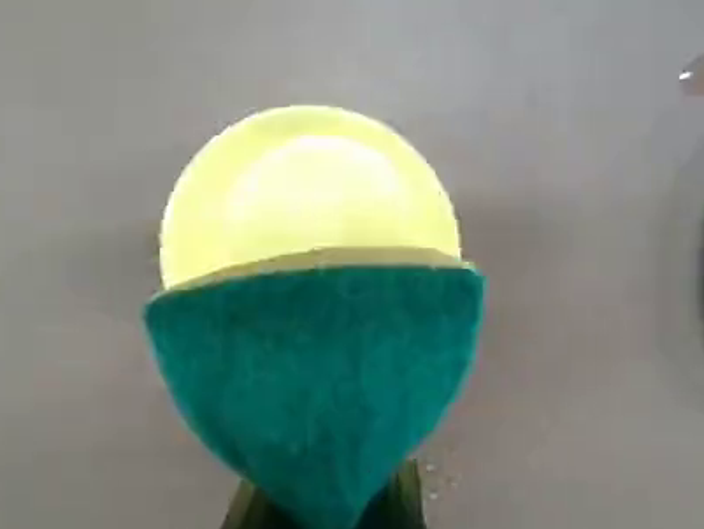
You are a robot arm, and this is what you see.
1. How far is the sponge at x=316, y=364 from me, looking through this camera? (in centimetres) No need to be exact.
12 cm
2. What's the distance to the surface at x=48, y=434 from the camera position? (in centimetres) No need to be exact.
34 cm
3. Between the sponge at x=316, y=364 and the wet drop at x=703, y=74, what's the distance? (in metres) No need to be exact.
0.26 m
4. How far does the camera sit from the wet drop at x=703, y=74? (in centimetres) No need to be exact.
29 cm
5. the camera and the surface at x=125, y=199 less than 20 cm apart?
No
